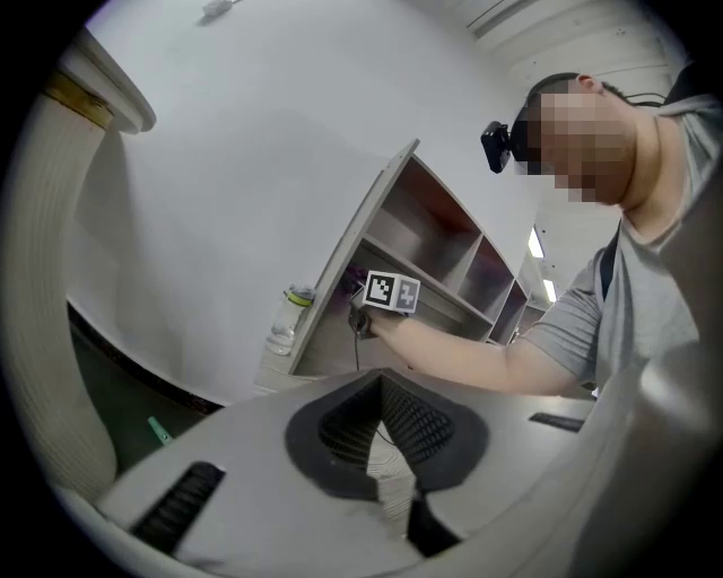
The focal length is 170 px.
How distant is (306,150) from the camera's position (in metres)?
0.340

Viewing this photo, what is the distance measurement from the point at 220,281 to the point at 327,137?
0.449 metres

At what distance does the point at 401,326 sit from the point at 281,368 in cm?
27.7

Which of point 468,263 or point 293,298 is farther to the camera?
point 468,263

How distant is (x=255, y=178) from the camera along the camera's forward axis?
31.9 centimetres

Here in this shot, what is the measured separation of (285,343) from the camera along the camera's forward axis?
1.276 ft

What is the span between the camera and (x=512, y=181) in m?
0.630

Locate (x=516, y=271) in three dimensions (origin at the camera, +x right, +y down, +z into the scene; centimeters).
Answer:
(87.0, -8.8, 80.3)

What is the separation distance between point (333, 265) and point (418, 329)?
217 mm

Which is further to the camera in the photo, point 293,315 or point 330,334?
point 330,334

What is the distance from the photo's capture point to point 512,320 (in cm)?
69.7

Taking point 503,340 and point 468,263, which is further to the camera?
point 503,340

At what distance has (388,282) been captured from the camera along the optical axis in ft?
0.975

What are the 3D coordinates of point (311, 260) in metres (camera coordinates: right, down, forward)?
(-0.140, -0.066, 0.412)

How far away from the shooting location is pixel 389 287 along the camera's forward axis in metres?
0.295

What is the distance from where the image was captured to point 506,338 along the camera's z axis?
2.251 ft

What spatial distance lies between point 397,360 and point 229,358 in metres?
0.545
